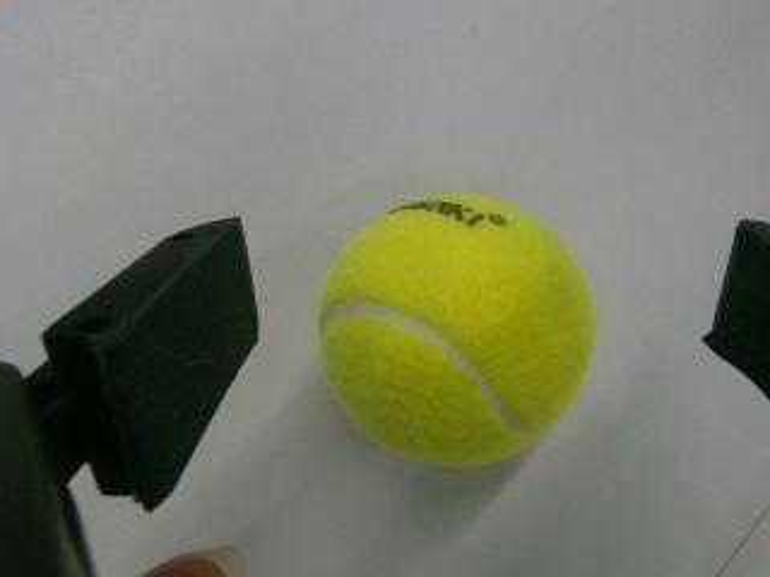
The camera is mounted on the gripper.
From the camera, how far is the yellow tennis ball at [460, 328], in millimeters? 99
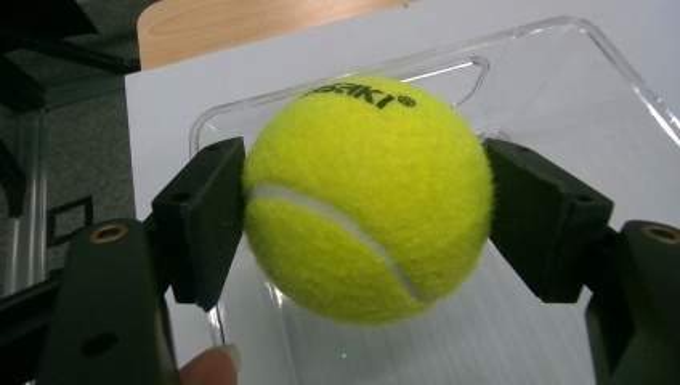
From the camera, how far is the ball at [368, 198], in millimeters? 76
